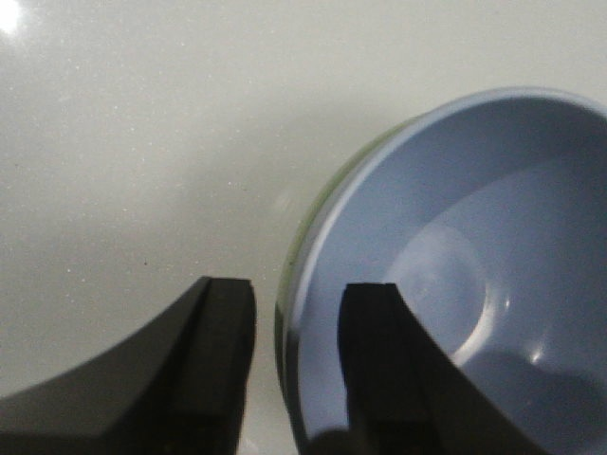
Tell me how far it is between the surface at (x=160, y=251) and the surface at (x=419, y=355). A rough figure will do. 5 in
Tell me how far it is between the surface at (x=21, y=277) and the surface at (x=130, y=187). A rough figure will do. 2 in
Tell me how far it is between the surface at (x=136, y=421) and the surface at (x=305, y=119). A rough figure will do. 6 in
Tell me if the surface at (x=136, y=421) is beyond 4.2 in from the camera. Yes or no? no
